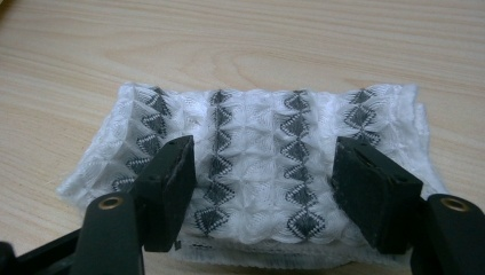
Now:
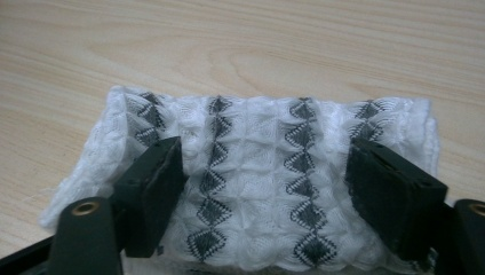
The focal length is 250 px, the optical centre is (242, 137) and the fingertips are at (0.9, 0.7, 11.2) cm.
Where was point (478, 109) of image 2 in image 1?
[470, 99]
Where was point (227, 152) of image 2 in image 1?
[230, 138]
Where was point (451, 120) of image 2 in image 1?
[443, 110]
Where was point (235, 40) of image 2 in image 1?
[236, 43]
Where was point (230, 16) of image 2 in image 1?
[232, 22]
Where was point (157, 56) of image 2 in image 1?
[165, 60]
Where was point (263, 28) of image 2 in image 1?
[263, 31]
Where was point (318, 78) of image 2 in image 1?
[314, 74]
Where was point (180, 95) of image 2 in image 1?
[185, 91]
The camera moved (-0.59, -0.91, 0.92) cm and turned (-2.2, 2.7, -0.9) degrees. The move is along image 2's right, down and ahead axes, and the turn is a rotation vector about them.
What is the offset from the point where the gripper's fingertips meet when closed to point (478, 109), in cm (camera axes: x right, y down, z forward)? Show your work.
In image 1: (470, 99)
Lens distortion: small
Without the rotation = (470, 99) rotated by (2.2, -2.7, 0.9) degrees = (451, 94)
Shift in x = 451 - 478 = -27 px
Pixels from centre = 451 - 242 = 209 px
Depth = (focal length * move right - pixels from centre * move ahead) / shift = (250 * (-0.59) - 209 * 0.92) / (-27) = (-147.5 - 192.28) / (-27) = -339.78 / (-27) = 12.6 cm
Right of the camera ~ 12.1 cm
Down from the camera ~ -1.4 cm
From the fingertips = (right, down, depth) - fingertips = (12.1, -1.4, 12.6) - (0.9, 0.7, 11.2) = (11.2, -2.1, 1.4) cm
Between the fingers? no
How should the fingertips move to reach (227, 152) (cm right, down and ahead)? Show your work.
In image 1: (230, 138)
Lens distortion: small
Without the rotation = (230, 138) rotated by (2.2, -2.7, 0.9) degrees = (218, 128)
Shift in y = 128 - 152 = -24 px
Pixels from centre = 128 - 137 = -9 px
Depth = (focal length * move down - pixels from centre * move ahead) / shift = (250 * (-0.91) - (-9) * 0.92) / (-24) = (-227.5 - (-8.28)) / (-24) = -219.22 / (-24) = 9.1 cm
Right of the camera = (x - centre x) * depth / focal length = (227 - 242) * 9.1 / 250 = -0.5 cm
Down from the camera = (y - centre y) * depth / focal length = (152 - 137) * 9.1 / 250 = 0.5 cm
From the fingertips = (right, down, depth) - fingertips = (-0.5, 0.5, 9.1) - (0.9, 0.7, 11.2) = (-1.4, -0.2, -2.1) cm
Between the fingers? yes
